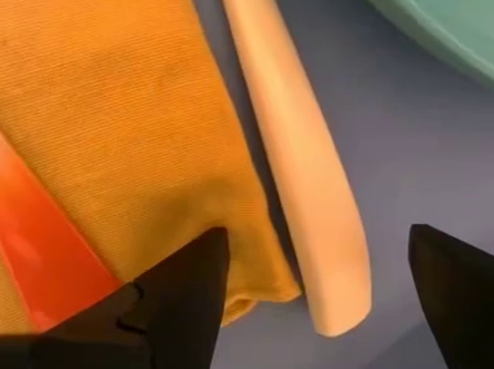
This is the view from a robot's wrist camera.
What direction, left or right, puts the gripper in line with the yellow napkin at (55, 7)?
(A) left
(B) right
A
How far must the end effector travel sideways and vertically to aim directly at the cream handle at (307, 172)? Measure in metres.
0.002 m to the left, then 0.016 m up
Project the fingertip-to-cream handle at (307, 172) vector onto the approach axis: how long is it? Measure in metres.
0.006 m
